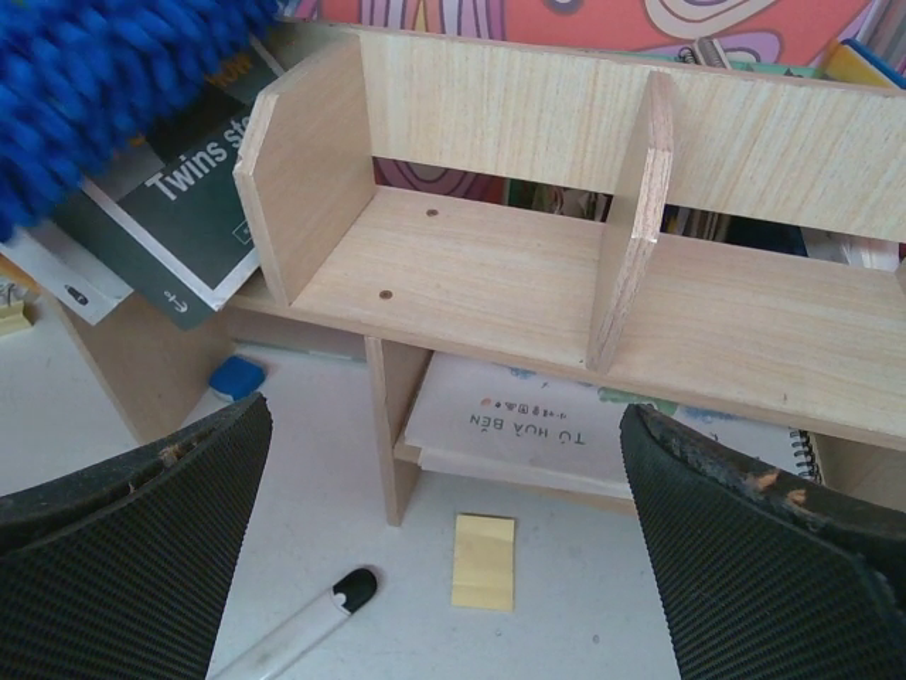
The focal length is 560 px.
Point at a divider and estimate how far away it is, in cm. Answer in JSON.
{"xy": [640, 199], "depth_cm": 24.2}
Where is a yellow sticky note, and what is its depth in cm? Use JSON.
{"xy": [483, 553], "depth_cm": 48.1}
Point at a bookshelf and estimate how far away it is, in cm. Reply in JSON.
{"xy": [790, 340], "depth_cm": 32.2}
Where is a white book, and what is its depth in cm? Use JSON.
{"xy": [489, 421], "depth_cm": 41.6}
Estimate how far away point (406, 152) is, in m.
0.394
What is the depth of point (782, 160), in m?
0.329
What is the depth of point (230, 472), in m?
0.123
